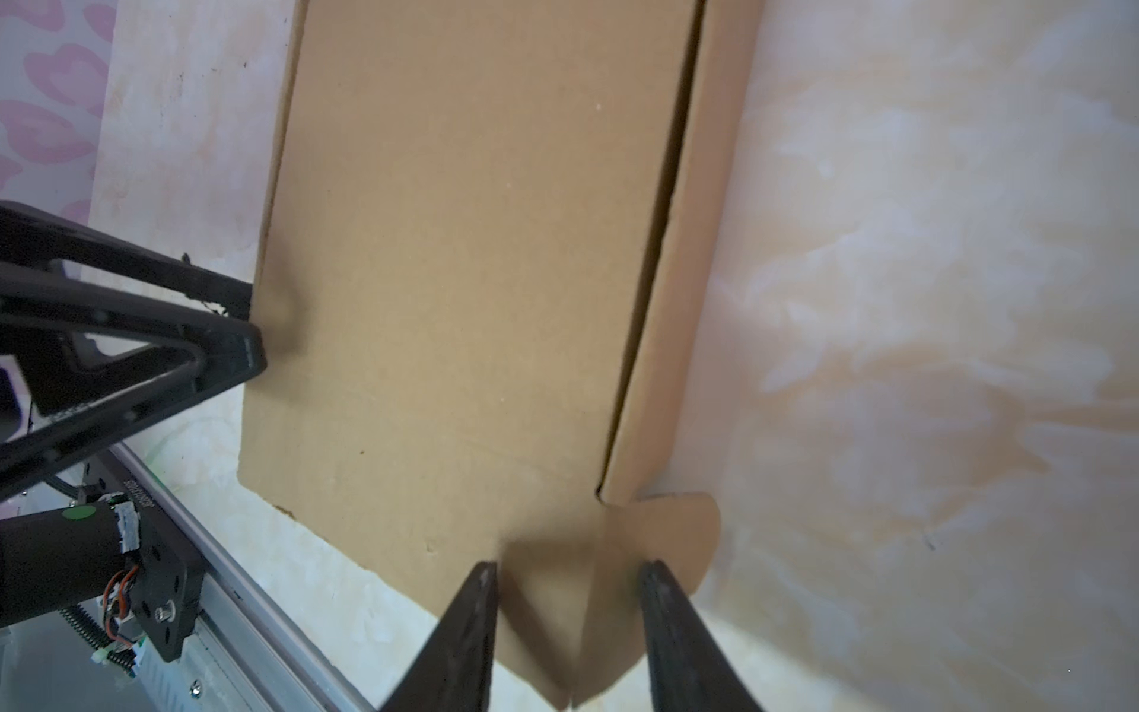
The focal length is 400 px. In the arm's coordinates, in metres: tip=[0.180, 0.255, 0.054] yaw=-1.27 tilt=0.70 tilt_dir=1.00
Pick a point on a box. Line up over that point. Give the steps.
Box: pixel (512, 139)
Where the gripper would land: (561, 585)
Offset right in the picture ≈ -0.010 m
Offset up in the picture ≈ 0.102 m
Picture right, in the arm's axes = (cos(yaw), sin(yaw)) = (cos(-1.27), sin(-1.27)) = (0.296, -0.955)
Picture up, in the arm's axes = (-sin(yaw), cos(yaw)) = (0.955, 0.296)
Move = offset right * picture right + offset up * picture up = -0.010 * (0.296, -0.955) + 0.102 * (0.955, 0.296) = (0.094, 0.040) m
Target = tip + move = (0.180, 0.255) + (0.094, 0.040) = (0.274, 0.295) m
Distance to move = sqrt(0.094^2 + 0.040^2) = 0.102 m
Lined up before moving (within 0.02 m)? 0.102 >= 0.02, so no
